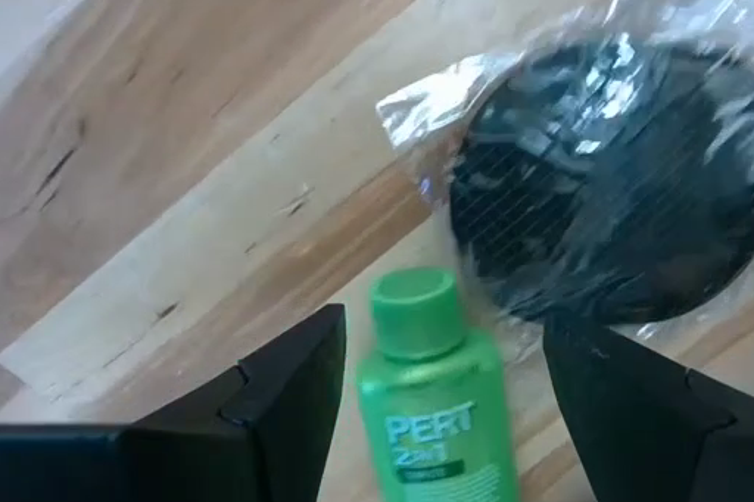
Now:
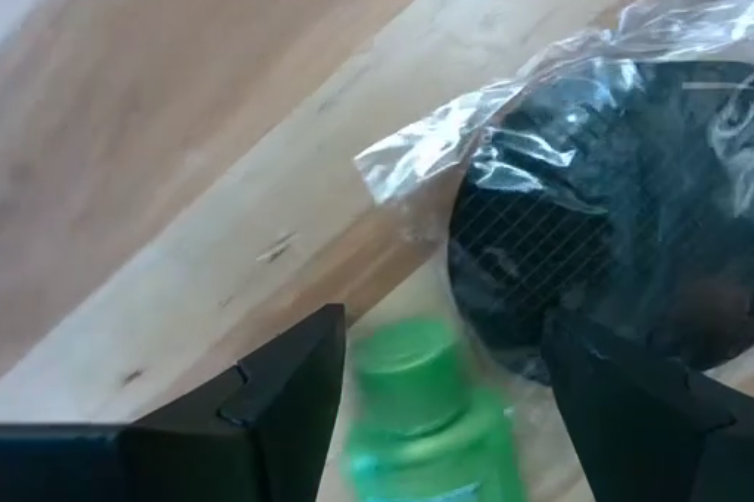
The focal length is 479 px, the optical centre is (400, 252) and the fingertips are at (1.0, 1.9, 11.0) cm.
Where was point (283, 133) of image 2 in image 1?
[304, 104]
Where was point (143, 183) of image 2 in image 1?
[184, 140]
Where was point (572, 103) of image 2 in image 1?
[563, 73]
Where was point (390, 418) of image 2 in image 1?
[399, 344]
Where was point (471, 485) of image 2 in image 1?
[468, 403]
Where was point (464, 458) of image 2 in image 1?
[463, 380]
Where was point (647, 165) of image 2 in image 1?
[625, 132]
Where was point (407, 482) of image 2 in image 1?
[412, 400]
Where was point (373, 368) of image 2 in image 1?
[385, 299]
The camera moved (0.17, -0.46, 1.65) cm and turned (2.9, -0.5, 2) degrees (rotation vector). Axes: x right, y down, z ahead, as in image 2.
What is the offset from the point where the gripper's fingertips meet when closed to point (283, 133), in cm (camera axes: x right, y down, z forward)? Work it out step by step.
Match in image 1: (304, 104)
Lens distortion: small
With the camera's turn undone = (304, 104) rotated by (-2.9, 0.5, -2) degrees = (305, 134)
Shift in x = 305 - 283 = 22 px
Pixels from centre = 305 - 400 = -95 px
Depth = (focal length × move right - pixels from centre × move ahead) / shift = (479 × 0.17 - (-95) × 1.65) / 22 = (81.43 - (-156.75)) / 22 = 238.18 / 22 = 10.8 cm
Right of the camera = (x - centre x) × depth / focal length = (283 - 400) × 10.8 / 479 = -2.6 cm
Down from the camera = (y - centre y) × depth / focal length = (133 - 252) × 10.8 / 479 = -2.7 cm
Offset = (right, down, depth) - fingertips = (-2.6, -2.7, 10.8) - (1.0, 1.9, 11.0) = (-3.6, -4.6, -0.2) cm
Is that point where the fingertips would close? no
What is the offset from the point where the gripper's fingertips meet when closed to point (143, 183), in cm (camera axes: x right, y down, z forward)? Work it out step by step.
Match in image 1: (184, 140)
Lens distortion: small
With the camera's turn undone = (184, 140) rotated by (-2.9, 0.5, -2) degrees = (188, 173)
Shift in x = 188 - 143 = 45 px
Pixels from centre = 188 - 400 = -212 px
Depth = (focal length × move right - pixels from centre × move ahead) / shift = (479 × 0.17 - (-212) × 1.65) / 45 = (81.43 - (-349.8)) / 45 = 431.23 / 45 = 9.6 cm
Right of the camera = (x - centre x) × depth / focal length = (143 - 400) × 9.6 / 479 = -5.2 cm
Down from the camera = (y - centre y) × depth / focal length = (183 - 252) × 9.6 / 479 = -1.4 cm
Offset = (right, down, depth) - fingertips = (-5.2, -1.4, 9.6) - (1.0, 1.9, 11.0) = (-6.2, -3.3, -1.4) cm
Is that point where the fingertips would close? no
